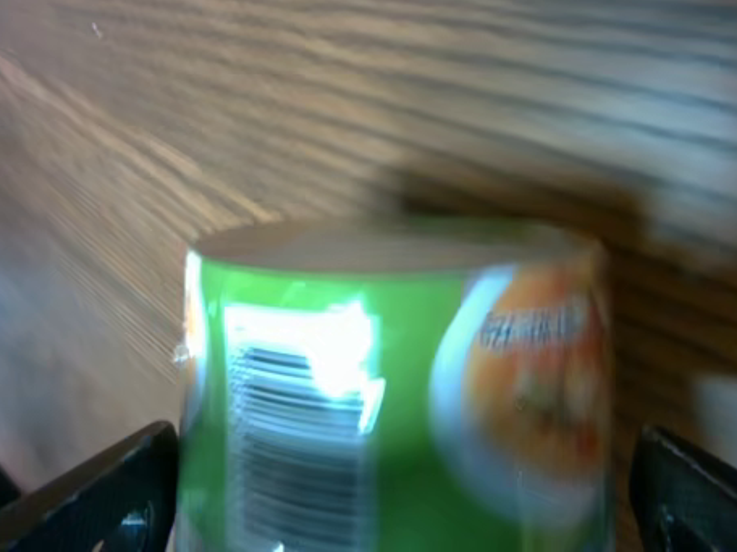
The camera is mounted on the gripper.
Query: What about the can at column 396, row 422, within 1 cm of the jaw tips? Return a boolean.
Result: false
